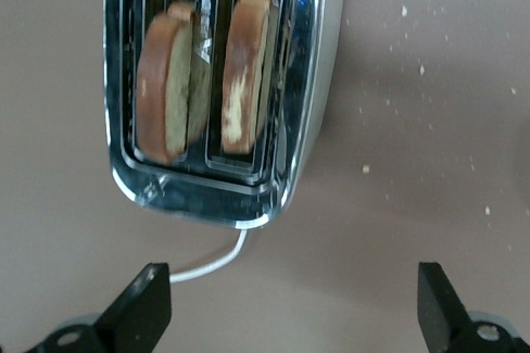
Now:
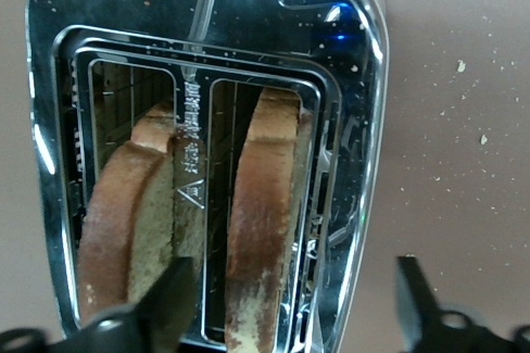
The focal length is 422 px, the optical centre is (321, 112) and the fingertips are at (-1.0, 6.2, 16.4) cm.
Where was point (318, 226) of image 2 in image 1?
[283, 74]
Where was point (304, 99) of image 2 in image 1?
out of view
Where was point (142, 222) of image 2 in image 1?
[175, 53]
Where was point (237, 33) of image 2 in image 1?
out of view
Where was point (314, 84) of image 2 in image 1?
out of view
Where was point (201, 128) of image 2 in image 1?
[211, 8]
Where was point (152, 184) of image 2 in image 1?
[181, 32]
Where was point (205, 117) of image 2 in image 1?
[214, 2]
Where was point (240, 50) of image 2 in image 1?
out of view
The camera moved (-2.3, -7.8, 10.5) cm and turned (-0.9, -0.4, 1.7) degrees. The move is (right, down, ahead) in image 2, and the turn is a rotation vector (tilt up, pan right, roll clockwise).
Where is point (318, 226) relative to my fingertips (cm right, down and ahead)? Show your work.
Same point in image 1: (283, 74)
Lens distortion: small
Corrected for the turn = (283, 74) rotated by (0.9, 0.4, -1.7) degrees = (285, 68)
Disparity in y = 68 − 226 = -158 px
Pixels from centre = 68 − 112 = -44 px
Depth = (focal length × move down − pixels from centre × move ahead) / disparity = (422 × (-7.8) − (-44) × 10.5) / (-158) = (-3291.6 − (-462)) / (-158) = -2829.6 / (-158) = 17.9 cm
Right of the camera = (x − centre x) × depth / focal length = (318 − 321) × 17.9 / 422 = -0.1 cm
Down from the camera = (y − centre y) × depth / focal length = (226 − 112) × 17.9 / 422 = 4.8 cm
Offset = (right, down, depth) − fingertips = (-0.1, 4.8, 17.9) − (-1.0, 6.2, 16.4) = (0.9, -1.4, 1.5) cm
Between the fingers? no
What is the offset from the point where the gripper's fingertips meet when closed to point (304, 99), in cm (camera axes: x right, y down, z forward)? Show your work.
Same point in image 1: out of view, so can't triangulate
Estimated depth ≈ 16.3 cm
Right of the camera = (x − centre x) × depth / focal length = (304 − 321) × 16.3 / 422 = -0.7 cm
Down from the camera = (y − centre y) × depth / focal length = (99 − 112) × 16.3 / 422 = -0.5 cm
Offset = (right, down, depth) − fingertips = (-0.7, -0.5, 16.3) − (-1.0, 6.2, 16.4) = (0.3, -6.7, -0.1) cm
Between the fingers? no
